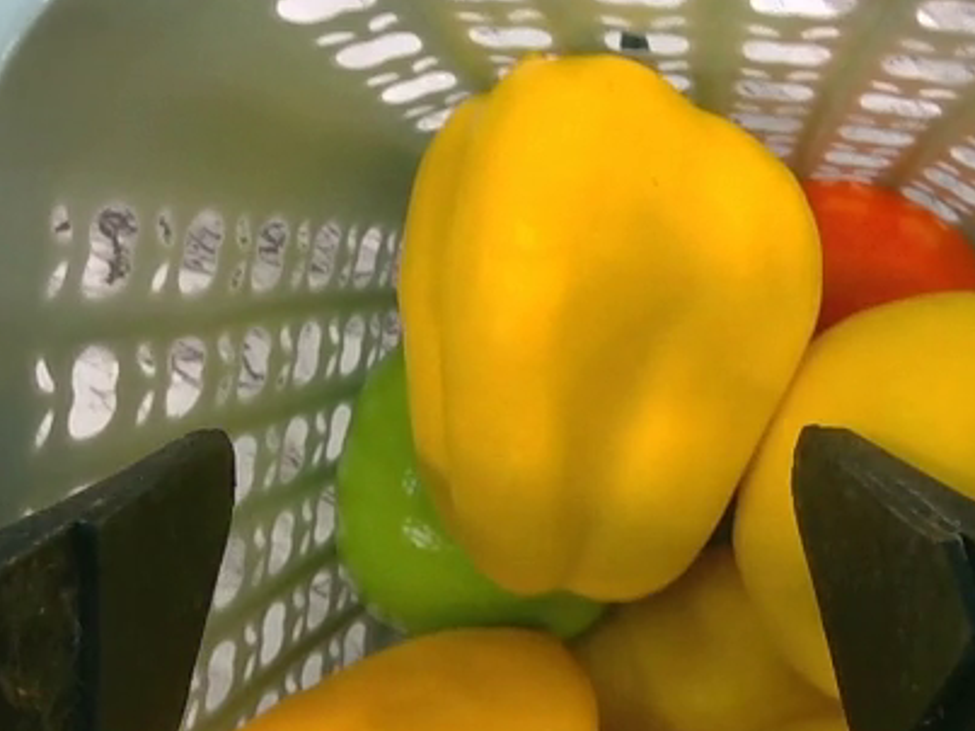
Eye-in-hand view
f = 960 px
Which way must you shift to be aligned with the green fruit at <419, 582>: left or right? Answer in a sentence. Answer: Relative to the gripper, the green fruit at <419, 582> is on the left.
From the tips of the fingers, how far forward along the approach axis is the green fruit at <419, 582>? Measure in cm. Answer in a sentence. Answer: Depth-wise, along the approach, the green fruit at <419, 582> lies in front of the fingers by 0.5 centimetres.
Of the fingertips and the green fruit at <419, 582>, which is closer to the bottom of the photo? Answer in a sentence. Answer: The green fruit at <419, 582> is closer to the bottom edge than the fingertips.
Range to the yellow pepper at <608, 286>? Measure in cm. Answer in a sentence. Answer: The distance between the lens and the yellow pepper at <608, 286> is 14.4 centimetres.
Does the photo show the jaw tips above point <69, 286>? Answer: No.
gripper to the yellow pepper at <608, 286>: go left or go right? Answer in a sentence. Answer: To bring the tool in line with the yellow pepper at <608, 286>, nudge it right.
